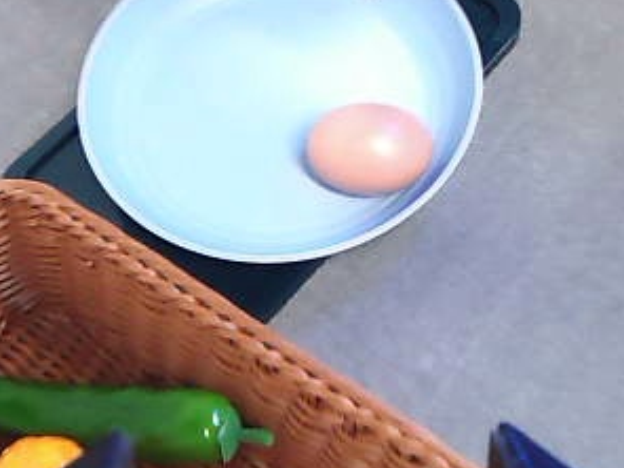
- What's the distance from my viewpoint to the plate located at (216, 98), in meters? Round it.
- 0.53 m
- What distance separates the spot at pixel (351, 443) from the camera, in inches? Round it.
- 15 in
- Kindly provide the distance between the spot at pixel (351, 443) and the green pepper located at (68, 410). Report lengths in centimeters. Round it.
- 12 cm
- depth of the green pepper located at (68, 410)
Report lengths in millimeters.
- 408 mm
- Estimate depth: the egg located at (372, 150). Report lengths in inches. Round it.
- 18 in
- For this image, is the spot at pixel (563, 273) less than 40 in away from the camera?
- Yes
